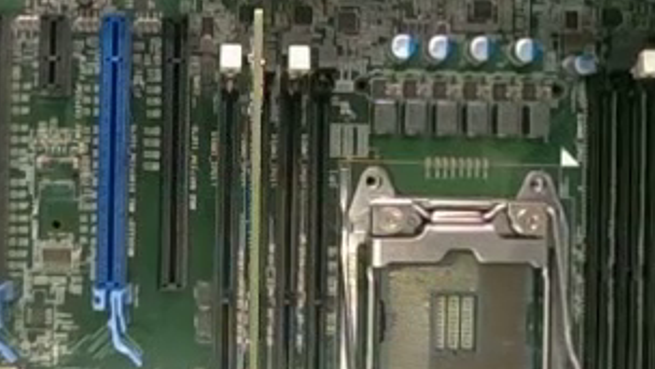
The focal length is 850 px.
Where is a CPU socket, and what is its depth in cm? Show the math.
Pixel: (457, 339)
Edges: (343, 318), (570, 322)
Span in the image = sqrt((570 - 343)^2 + (322 - 318)^2) = 227 px
Actual span ≈ 7.7 cm
Distance = focal length * actual span / span in the image = 850 * 7.7 / 227 = 28.8 cm
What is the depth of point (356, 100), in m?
0.290
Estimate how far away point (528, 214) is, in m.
0.285
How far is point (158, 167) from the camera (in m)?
0.289
